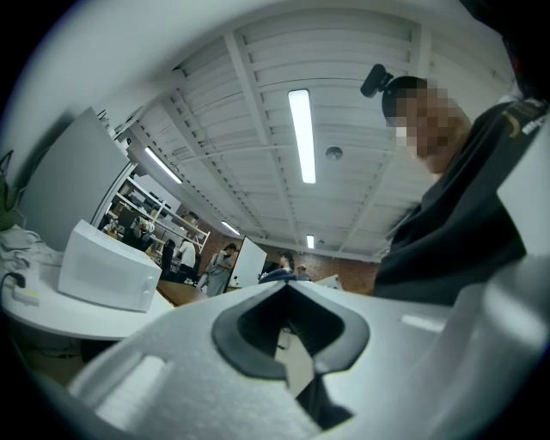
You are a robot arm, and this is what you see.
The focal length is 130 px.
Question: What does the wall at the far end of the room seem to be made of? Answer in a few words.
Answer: Reddish-brown brick

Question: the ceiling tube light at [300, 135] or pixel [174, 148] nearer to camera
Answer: the ceiling tube light at [300, 135]

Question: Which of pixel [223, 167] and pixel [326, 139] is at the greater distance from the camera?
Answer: pixel [223, 167]

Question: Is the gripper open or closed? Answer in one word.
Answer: Open

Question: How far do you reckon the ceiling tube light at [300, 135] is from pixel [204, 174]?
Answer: around 2.54 m

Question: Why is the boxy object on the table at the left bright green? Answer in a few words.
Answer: It's white, not green.

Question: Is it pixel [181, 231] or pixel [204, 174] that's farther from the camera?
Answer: pixel [181, 231]

